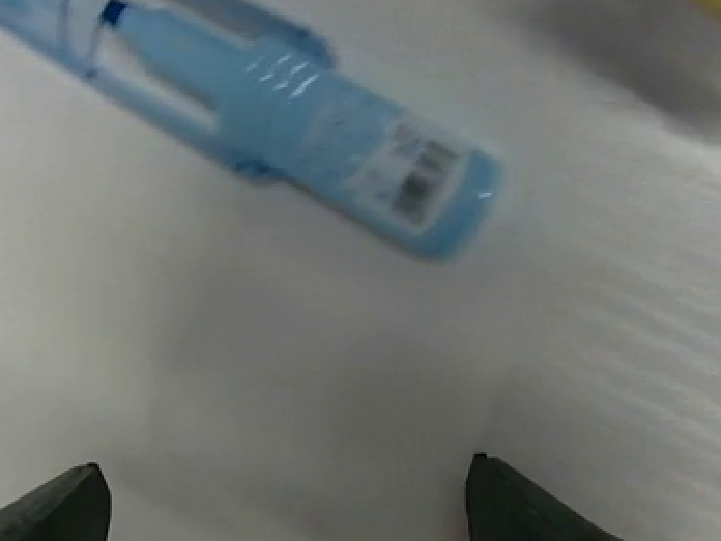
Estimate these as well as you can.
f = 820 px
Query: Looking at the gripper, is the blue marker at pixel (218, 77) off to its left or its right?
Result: Left
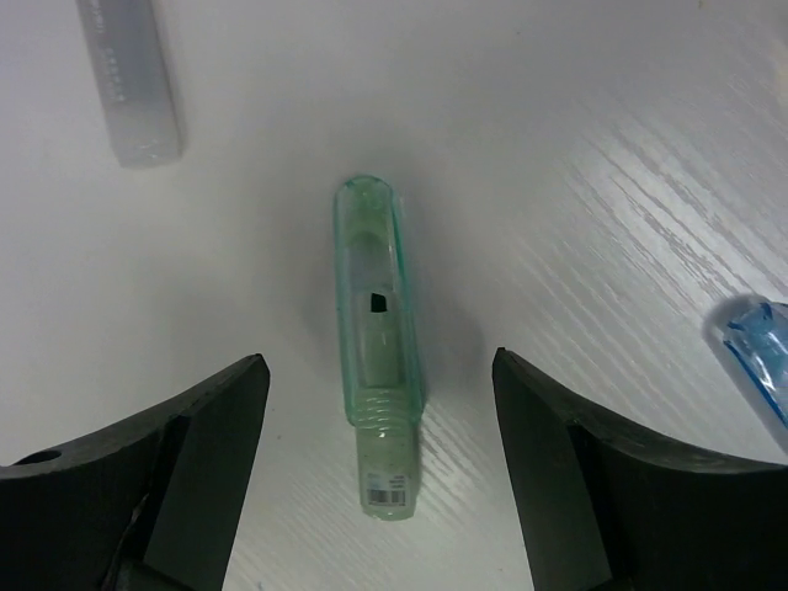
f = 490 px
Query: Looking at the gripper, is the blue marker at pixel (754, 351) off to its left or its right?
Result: Right
